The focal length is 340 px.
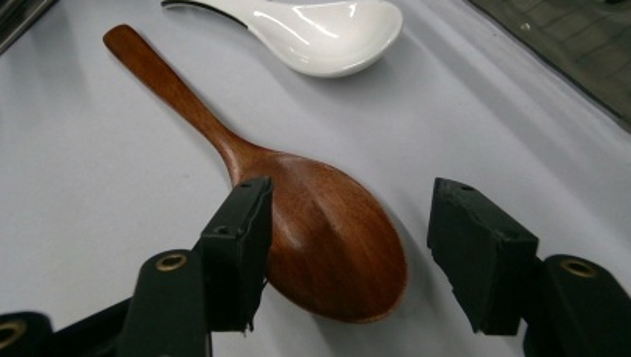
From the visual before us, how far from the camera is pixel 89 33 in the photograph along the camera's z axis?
0.184 m

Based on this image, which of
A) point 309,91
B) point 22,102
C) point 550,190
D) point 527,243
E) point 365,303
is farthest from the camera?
point 22,102

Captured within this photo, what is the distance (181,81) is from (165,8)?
5.8 centimetres

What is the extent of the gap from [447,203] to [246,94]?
0.331 feet

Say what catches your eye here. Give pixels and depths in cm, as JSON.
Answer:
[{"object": "white ceramic spoon", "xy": [315, 25], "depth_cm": 13.9}, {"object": "brown wooden spoon", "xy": [299, 215], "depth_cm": 9.8}]

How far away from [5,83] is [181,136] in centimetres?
11.5

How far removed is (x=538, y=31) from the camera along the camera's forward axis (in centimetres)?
12.5

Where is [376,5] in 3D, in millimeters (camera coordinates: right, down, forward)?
(24, -68, 132)

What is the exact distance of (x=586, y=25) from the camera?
108 mm

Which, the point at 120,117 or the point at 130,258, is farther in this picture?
the point at 120,117

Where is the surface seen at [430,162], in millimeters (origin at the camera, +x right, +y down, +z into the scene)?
(42, -6, 122)

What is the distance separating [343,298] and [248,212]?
3.5cm

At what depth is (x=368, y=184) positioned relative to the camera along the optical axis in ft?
0.403

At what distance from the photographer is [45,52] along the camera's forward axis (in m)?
0.183

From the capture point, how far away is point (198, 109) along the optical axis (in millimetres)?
146

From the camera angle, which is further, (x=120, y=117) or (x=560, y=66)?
(x=120, y=117)

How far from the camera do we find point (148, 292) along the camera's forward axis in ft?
0.181

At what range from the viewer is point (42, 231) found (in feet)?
0.449
